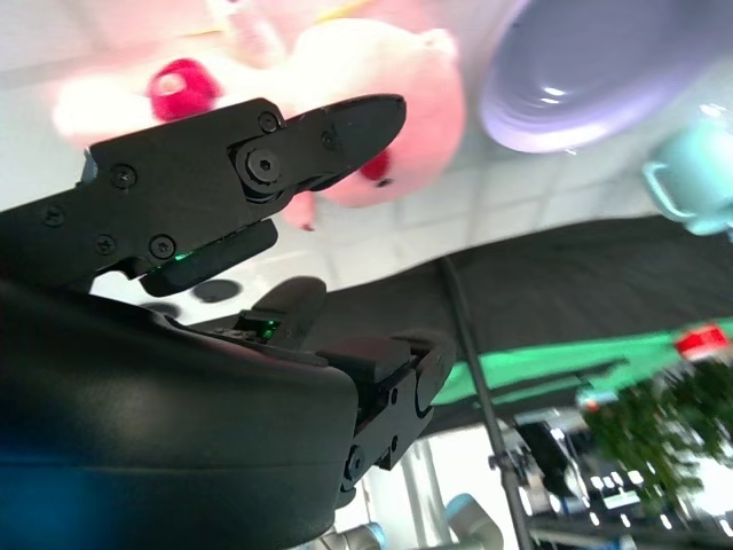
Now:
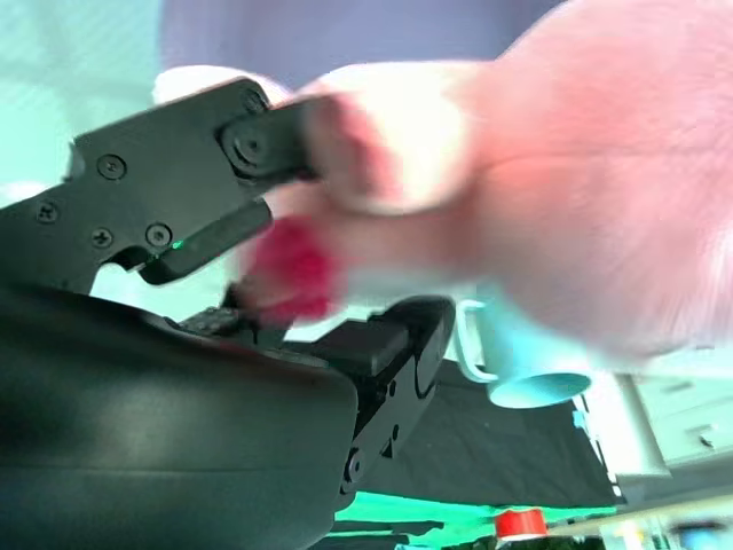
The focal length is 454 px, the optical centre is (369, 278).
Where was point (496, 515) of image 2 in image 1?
[676, 339]
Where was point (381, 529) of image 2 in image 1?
[570, 379]
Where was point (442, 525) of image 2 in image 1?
[627, 361]
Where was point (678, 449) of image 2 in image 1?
out of view
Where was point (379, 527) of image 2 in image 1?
[568, 377]
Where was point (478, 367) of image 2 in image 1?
[673, 210]
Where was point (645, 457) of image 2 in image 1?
out of view
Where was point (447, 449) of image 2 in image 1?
[618, 296]
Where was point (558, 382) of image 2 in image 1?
out of view
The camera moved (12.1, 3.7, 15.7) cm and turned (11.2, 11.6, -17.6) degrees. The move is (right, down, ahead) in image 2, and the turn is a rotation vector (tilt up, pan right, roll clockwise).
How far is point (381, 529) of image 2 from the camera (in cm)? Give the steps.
In image 1: (570, 379)
Lens distortion: small
Without the rotation = (570, 379) rotated by (-11.2, -11.6, 17.6) degrees = (427, 512)
Disparity in x = 427 − 381 = 46 px
Pixels from centre = 427 − 369 = 58 px
Depth = (focal length × move right − pixels from centre × move ahead) / disparity = (454 × 12.1 − 58 × 15.7) / 46 = (5493.4 − 910.6) / 46 = 4582.8 / 46 = 99.6 cm
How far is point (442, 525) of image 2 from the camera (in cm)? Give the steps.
In image 1: (627, 361)
Lens distortion: small
Without the rotation = (627, 361) rotated by (-11.2, -11.6, 17.6) degrees = (482, 506)
Disparity in x = 482 − 442 = 40 px
Pixels from centre = 482 − 369 = 113 px
Depth = (focal length × move right − pixels from centre × move ahead) / disparity = (454 × 12.1 − 113 × 15.7) / 40 = (5493.4 − 1774.1) / 40 = 3719.3 / 40 = 93.0 cm
